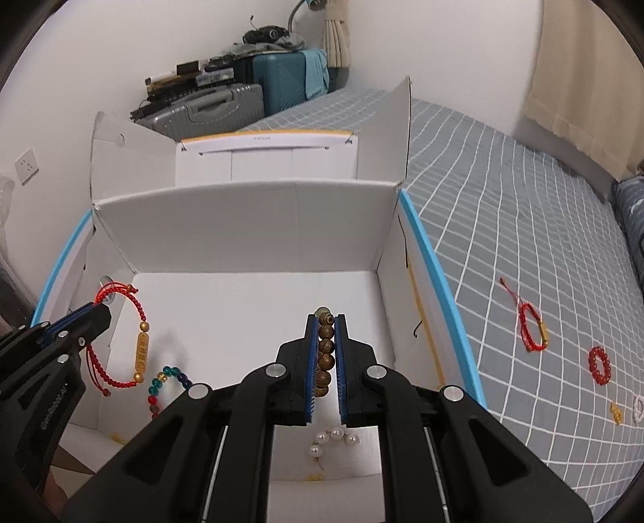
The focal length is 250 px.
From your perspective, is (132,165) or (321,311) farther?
(132,165)

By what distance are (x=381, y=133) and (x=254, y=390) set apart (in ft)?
0.974

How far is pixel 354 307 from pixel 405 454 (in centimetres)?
21.8

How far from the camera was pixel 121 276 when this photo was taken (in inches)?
9.27

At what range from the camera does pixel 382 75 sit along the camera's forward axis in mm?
910

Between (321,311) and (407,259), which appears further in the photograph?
(407,259)

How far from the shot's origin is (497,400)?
0.186 m

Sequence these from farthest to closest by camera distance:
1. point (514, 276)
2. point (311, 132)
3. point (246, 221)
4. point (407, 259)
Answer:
point (311, 132), point (514, 276), point (246, 221), point (407, 259)

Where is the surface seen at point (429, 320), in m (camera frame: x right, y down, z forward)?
(0.066, 0.039, 0.151)

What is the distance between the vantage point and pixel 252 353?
0.719 ft

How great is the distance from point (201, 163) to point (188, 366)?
35.1 cm

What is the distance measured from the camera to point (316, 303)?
0.261 metres

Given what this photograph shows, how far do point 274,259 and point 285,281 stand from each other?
0.029 m

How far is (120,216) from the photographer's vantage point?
0.195m

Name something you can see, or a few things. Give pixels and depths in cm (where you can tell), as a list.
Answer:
- brown wooden bead bracelet [325,350]
- grey checked bed [523,201]: 49.9 cm

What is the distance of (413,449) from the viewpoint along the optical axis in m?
0.043

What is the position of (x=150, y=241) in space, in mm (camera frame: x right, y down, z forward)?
(-204, -22, 229)

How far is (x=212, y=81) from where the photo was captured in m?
0.618
